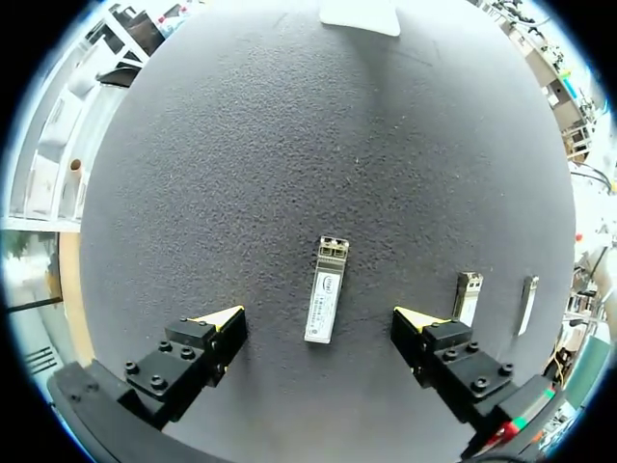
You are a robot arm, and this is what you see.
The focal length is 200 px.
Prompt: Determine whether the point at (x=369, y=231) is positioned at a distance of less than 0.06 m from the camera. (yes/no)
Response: No.

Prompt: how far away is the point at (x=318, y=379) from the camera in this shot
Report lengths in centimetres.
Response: ~10 cm.

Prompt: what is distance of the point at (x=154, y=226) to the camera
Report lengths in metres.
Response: ~0.10 m.

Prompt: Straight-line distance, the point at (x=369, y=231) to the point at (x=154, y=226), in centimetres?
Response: ~14 cm.

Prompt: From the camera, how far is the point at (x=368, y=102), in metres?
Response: ~0.11 m.

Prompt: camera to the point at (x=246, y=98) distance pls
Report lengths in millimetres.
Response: ~108 mm.

